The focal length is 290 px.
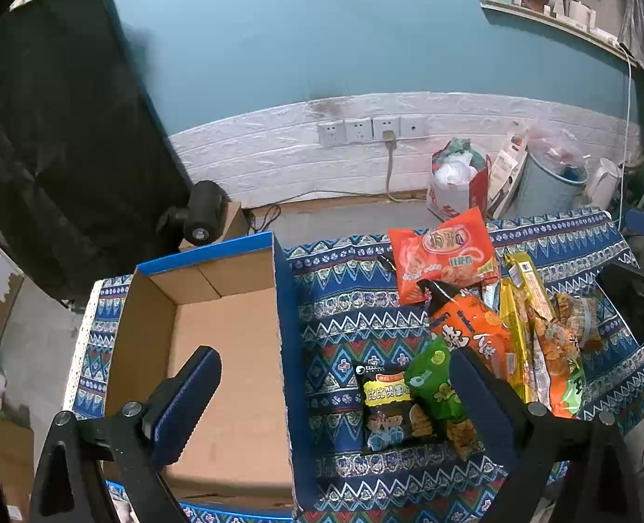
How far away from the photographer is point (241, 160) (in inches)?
36.10

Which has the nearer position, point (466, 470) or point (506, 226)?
point (466, 470)

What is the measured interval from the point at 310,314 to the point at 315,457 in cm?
19.2

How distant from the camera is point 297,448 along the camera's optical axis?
20.6 centimetres

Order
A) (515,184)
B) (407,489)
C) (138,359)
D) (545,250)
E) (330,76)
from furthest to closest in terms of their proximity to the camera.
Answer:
(515,184) > (330,76) > (545,250) > (138,359) > (407,489)

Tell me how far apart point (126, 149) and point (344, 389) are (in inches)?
31.88

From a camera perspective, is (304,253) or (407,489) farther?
(304,253)

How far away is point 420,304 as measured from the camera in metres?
0.370

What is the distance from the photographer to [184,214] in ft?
2.816

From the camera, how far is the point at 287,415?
8.03 inches

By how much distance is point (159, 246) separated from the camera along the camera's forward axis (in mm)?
814

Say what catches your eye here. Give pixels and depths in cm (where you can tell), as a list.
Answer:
- black snack bag [389,407]: 25.4 cm
- patterned cloth [349,297]: 37.8 cm
- box [227,373]

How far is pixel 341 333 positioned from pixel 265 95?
28.57 inches

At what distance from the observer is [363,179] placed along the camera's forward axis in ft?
3.201

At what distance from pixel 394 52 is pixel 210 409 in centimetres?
89.7

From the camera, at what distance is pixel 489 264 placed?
0.337 meters

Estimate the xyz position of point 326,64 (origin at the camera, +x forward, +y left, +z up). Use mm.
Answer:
(661, -7, 550)

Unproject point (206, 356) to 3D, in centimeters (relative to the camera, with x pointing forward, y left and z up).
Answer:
(9.4, 4.2, -3.4)
